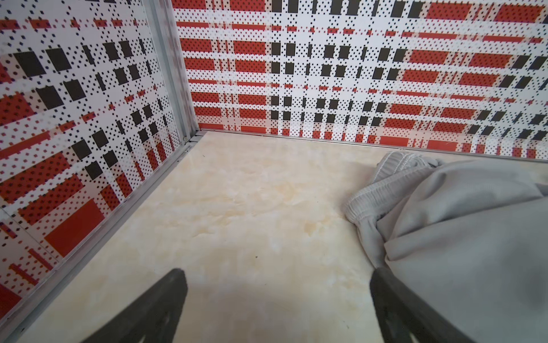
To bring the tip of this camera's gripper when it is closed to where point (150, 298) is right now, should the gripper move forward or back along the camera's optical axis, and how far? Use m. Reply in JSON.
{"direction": "back", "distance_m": 0.023}

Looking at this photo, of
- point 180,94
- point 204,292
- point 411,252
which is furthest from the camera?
point 180,94

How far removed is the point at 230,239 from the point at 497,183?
260 mm

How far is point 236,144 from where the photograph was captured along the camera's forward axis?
16.74 inches

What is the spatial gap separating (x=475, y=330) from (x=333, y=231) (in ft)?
0.464

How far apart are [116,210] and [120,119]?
0.150 metres

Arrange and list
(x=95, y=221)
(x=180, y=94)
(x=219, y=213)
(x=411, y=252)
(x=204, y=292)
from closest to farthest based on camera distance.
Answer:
(x=411, y=252) < (x=204, y=292) < (x=219, y=213) < (x=95, y=221) < (x=180, y=94)

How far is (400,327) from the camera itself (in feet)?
0.251

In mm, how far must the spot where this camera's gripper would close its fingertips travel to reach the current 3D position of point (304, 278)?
131

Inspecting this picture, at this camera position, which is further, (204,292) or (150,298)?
(204,292)

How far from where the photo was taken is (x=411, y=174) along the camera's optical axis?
0.240 metres

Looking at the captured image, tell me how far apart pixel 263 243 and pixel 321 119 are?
342 millimetres

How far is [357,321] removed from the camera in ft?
0.587

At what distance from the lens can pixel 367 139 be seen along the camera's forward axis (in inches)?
19.46

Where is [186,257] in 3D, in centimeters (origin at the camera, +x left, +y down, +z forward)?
(10.5, 9.5, 22.2)

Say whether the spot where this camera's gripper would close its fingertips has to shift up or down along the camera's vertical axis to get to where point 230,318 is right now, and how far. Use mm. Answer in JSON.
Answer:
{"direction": "down", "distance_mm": 78}

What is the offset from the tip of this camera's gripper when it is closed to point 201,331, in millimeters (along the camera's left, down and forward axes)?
(67, 83, 76)

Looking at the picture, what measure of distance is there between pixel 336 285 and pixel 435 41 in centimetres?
45.1

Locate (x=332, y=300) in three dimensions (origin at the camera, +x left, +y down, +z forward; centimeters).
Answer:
(-5.5, 12.3, 19.2)

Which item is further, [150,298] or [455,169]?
[455,169]

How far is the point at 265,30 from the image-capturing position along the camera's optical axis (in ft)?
1.263

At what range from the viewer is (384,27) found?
0.363m

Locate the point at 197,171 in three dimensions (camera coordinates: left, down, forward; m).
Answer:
(0.145, 0.002, 0.347)

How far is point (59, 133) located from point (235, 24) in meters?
0.331

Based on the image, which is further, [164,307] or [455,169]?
[455,169]

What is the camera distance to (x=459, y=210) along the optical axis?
16.0cm

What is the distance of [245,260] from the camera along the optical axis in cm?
22.1
